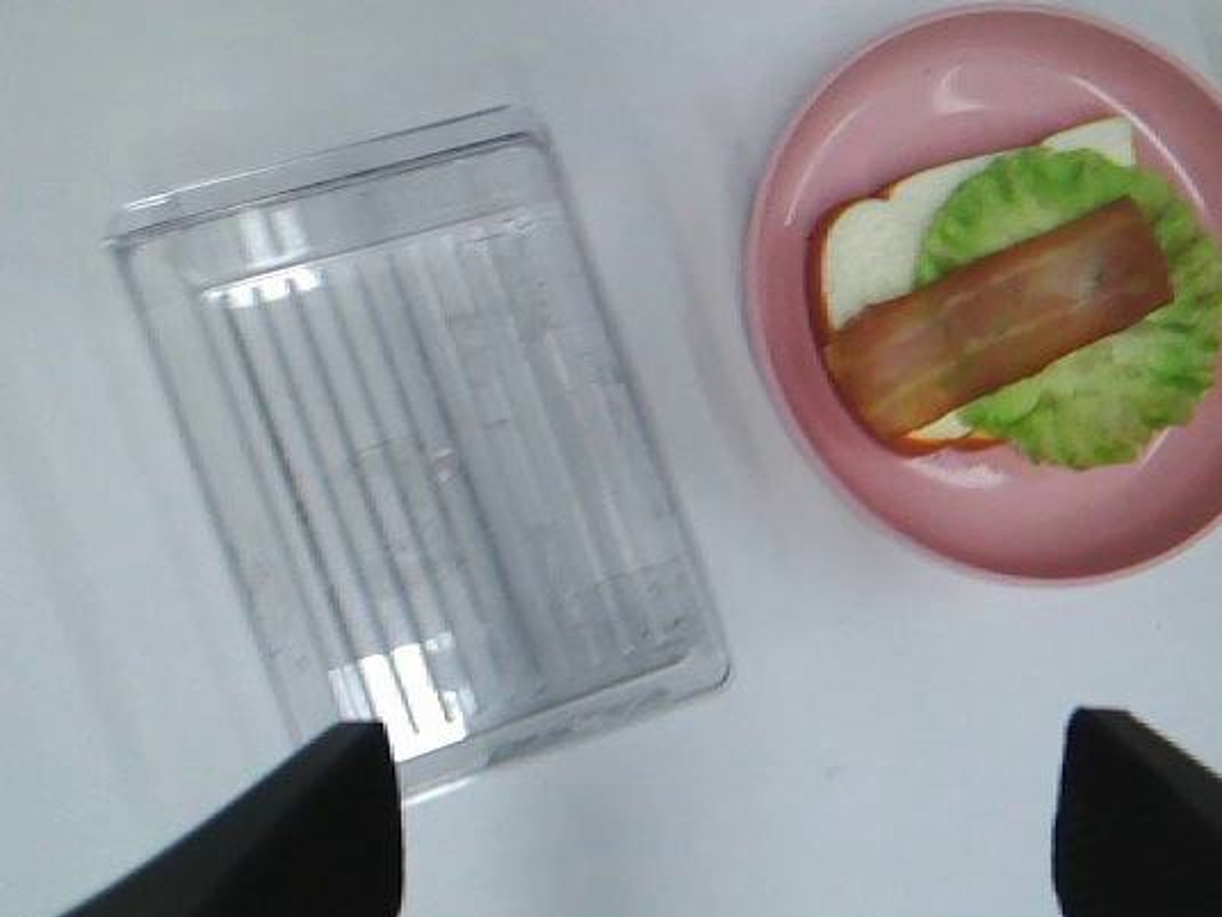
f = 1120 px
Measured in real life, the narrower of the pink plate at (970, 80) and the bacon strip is the bacon strip.
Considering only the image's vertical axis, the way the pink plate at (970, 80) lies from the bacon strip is up.
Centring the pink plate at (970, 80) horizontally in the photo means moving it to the left.
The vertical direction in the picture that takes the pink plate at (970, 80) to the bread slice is down.
